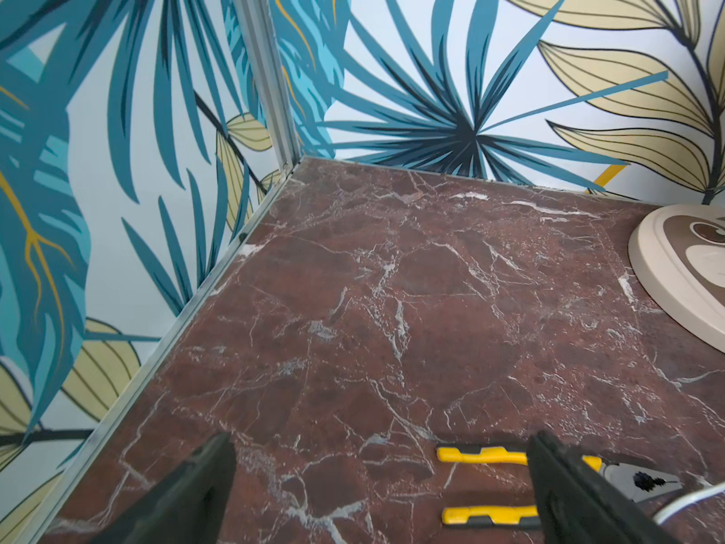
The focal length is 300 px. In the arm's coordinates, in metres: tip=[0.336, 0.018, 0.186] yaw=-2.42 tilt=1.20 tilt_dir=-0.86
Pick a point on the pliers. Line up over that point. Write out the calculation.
Pliers: pixel (639, 482)
Going straight down, the gripper lands at: (371, 512)
Gap right in the image ≈ 0.198 m
Gap up in the image ≈ 0.015 m
Image right, in the arm's axes = (cos(yaw), sin(yaw)) = (cos(-2.42), sin(-2.42)) = (-0.751, -0.661)
Image up, in the arm's axes = (-sin(yaw), cos(yaw)) = (0.661, -0.751)
Move = gap right × image right + gap up × image up = 0.198 × (-0.751, -0.661) + 0.015 × (0.661, -0.751) = (-0.139, -0.142) m
Goal = tip + move = (0.336, 0.018) + (-0.139, -0.142) = (0.197, -0.124) m
Length of the move = √((-0.139)² + (-0.142)²) = 0.199 m
Lined up before moving (within 0.02 m)? 0.199 ≥ 0.02, so no
